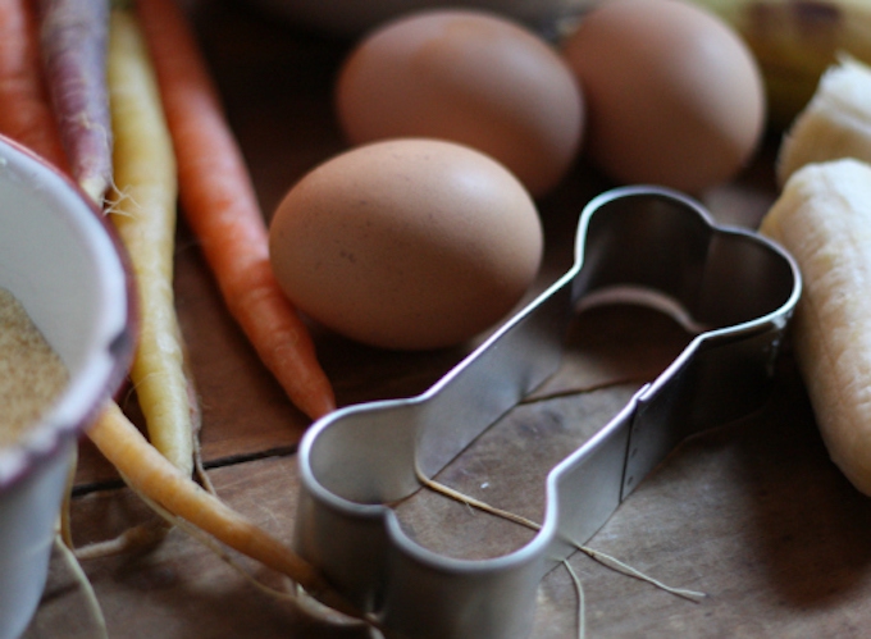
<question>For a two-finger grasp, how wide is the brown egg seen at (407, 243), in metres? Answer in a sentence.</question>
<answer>Edge to edge, the brown egg seen at (407, 243) spans 0.044m.</answer>
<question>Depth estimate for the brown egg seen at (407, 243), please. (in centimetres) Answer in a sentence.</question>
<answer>The range from the camera to the brown egg seen at (407, 243) is 31.1cm.</answer>
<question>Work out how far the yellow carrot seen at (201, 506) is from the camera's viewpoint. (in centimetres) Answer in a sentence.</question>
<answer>Looking through the camera, the yellow carrot seen at (201, 506) is about 28.5cm away.</answer>
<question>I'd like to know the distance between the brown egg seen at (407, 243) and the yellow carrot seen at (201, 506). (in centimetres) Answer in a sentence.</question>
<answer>The yellow carrot seen at (201, 506) lies at a distance from the brown egg seen at (407, 243) of about 7.0cm.</answer>
